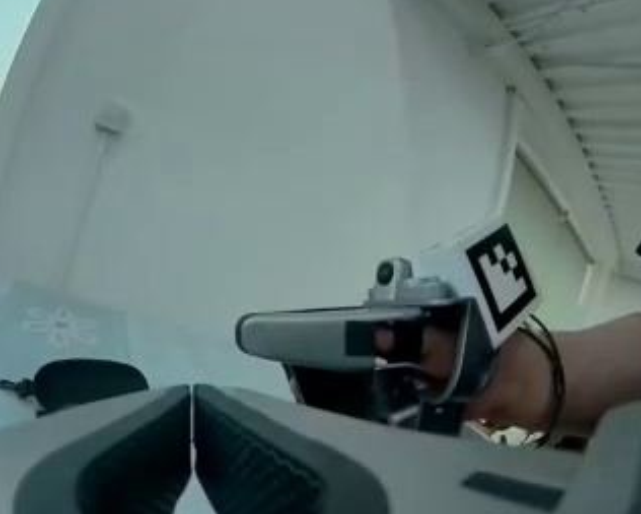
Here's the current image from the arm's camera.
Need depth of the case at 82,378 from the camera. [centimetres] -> 31.5 cm.
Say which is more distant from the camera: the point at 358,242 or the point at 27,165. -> The point at 358,242.
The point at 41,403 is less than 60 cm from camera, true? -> Yes.
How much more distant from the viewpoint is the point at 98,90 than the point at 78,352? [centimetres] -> 27.9 cm.
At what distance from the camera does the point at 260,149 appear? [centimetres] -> 101.4 cm.
